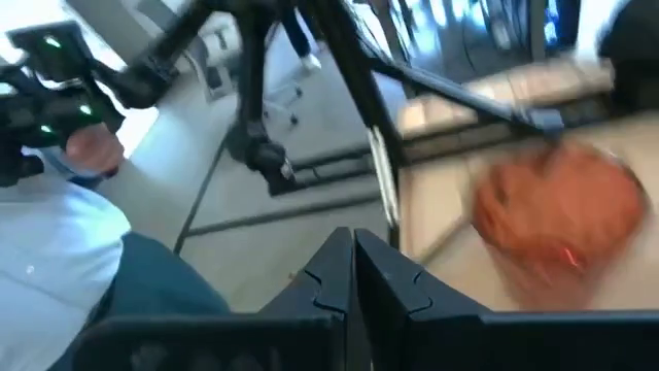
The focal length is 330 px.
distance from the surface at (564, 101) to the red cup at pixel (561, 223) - 45.1 cm
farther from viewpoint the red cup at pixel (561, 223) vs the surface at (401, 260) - The red cup at pixel (561, 223)
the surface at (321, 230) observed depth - 170.4 cm
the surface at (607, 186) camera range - 20.0 cm
